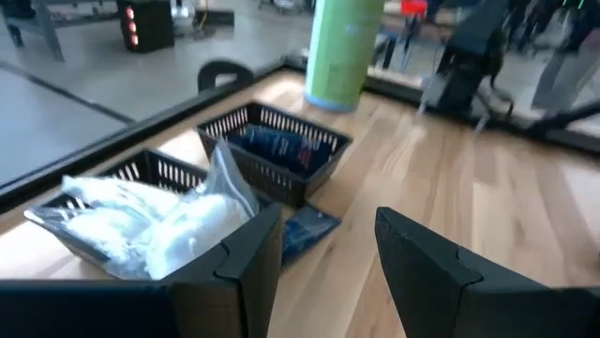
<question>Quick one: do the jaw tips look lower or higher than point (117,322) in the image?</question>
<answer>higher</answer>
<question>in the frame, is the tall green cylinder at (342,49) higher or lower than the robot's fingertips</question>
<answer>higher</answer>
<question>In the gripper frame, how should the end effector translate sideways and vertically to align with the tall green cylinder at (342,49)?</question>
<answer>right: 5.2 cm, up: 7.4 cm</answer>
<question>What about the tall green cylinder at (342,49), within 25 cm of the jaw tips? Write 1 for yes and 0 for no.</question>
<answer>0</answer>
